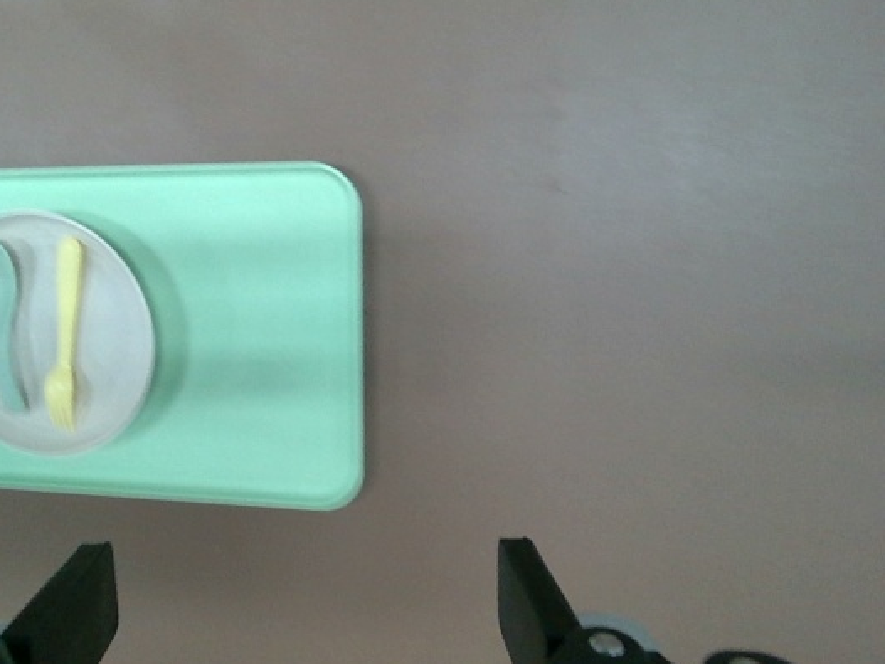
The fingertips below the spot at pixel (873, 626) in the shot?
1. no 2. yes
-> 1
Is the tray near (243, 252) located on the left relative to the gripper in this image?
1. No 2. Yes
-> 2
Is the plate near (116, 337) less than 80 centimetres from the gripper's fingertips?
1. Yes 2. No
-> 1
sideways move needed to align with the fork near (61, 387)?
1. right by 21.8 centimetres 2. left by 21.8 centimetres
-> 2
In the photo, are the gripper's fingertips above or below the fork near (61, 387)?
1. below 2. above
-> 1
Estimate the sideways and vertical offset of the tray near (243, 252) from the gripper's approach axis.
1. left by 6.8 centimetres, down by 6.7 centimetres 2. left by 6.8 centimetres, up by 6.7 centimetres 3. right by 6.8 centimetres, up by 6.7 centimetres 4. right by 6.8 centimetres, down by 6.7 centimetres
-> 2
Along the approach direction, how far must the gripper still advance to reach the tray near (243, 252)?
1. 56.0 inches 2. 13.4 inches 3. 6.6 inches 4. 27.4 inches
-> 2
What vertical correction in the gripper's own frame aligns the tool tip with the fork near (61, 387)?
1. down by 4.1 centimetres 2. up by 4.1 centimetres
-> 1
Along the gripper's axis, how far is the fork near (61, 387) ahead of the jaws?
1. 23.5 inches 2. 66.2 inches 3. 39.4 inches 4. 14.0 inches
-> 4
